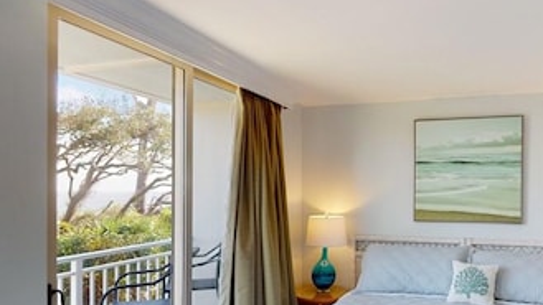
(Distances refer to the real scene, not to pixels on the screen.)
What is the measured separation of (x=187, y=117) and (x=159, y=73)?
0.99ft

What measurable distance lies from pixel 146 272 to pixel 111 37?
1.60m

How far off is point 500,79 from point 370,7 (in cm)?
151

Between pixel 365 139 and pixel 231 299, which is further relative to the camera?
pixel 365 139

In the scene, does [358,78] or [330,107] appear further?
[330,107]

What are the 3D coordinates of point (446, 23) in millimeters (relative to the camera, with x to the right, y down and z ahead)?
(870, -638, 1888)

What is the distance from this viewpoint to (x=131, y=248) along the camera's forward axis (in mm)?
2834

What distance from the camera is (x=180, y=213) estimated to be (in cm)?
251

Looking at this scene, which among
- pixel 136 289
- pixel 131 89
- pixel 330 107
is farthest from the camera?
pixel 330 107

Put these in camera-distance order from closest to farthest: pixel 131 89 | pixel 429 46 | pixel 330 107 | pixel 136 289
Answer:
1. pixel 429 46
2. pixel 131 89
3. pixel 136 289
4. pixel 330 107

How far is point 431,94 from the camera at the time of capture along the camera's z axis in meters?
3.21

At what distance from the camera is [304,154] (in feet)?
12.6

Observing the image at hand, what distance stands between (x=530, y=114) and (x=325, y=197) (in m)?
1.92

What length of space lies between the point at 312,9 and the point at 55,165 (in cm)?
124

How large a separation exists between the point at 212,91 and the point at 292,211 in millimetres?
1344

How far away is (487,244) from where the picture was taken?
116 inches

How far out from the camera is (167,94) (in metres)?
2.62

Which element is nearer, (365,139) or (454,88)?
(454,88)

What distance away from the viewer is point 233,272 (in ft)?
9.02

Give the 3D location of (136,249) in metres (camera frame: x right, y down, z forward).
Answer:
(-0.82, 0.64, 2.83)

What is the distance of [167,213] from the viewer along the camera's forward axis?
2559mm

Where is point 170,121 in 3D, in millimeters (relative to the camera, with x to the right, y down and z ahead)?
(-538, -170, 2591)

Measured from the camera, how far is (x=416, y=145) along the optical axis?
10.9 feet
